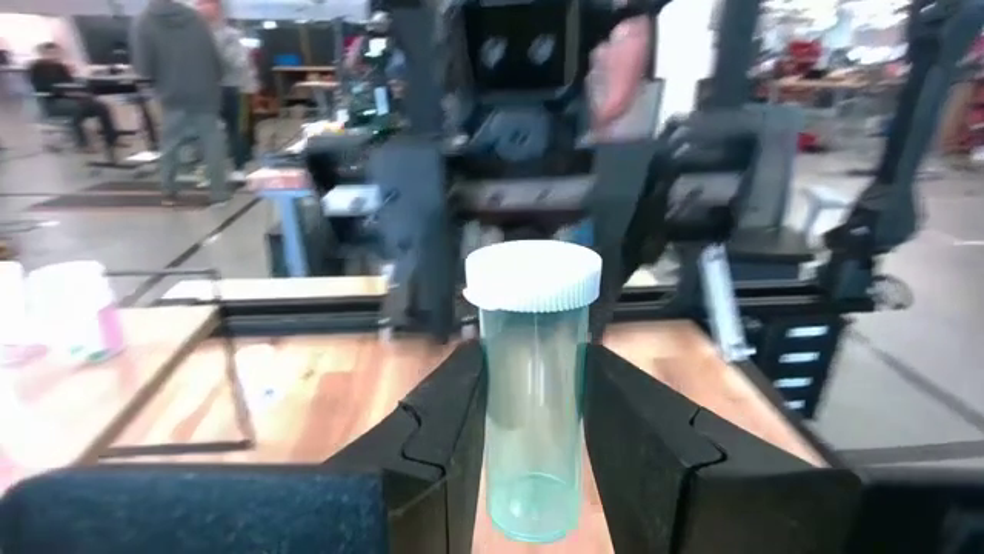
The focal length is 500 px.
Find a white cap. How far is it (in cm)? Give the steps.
Location: (528, 276)
Edges: (466, 276), (600, 276)
Size in the image = 600 − 466 = 134 px
Real size ≈ 2.7 cm
Distance = focal length × real size ÷ size in the image = 500 × 2.7 ÷ 134 = 10.1 cm
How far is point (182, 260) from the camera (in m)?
2.934
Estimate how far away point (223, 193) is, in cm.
395.9
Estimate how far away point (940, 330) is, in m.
2.434
